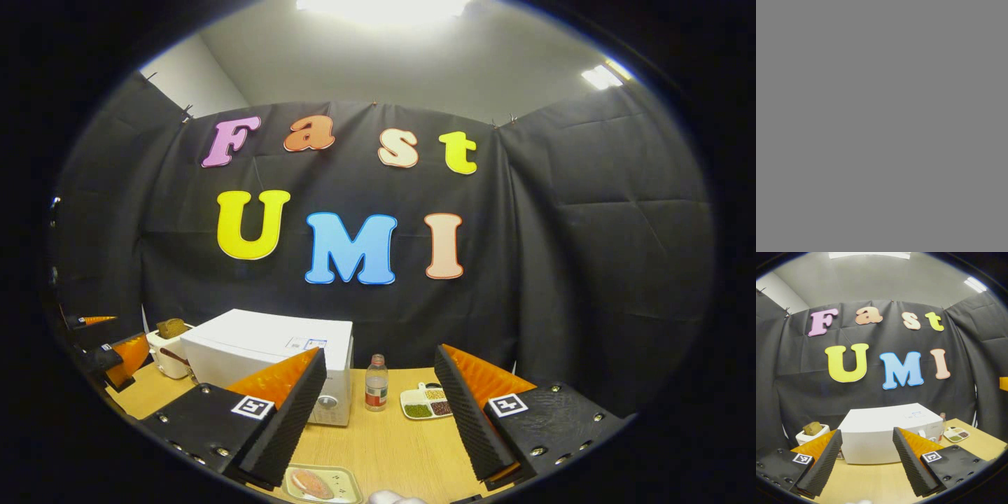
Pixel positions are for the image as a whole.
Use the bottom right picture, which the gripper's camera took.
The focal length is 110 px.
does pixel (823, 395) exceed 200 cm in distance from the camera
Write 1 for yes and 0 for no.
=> 0
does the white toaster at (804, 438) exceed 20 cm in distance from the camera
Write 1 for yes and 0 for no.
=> 1
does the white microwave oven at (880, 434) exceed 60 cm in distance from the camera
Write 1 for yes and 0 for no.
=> 0
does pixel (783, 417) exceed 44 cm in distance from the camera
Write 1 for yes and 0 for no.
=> 1
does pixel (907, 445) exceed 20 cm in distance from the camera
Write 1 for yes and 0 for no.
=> 0
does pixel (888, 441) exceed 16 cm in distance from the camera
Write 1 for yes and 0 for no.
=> 1
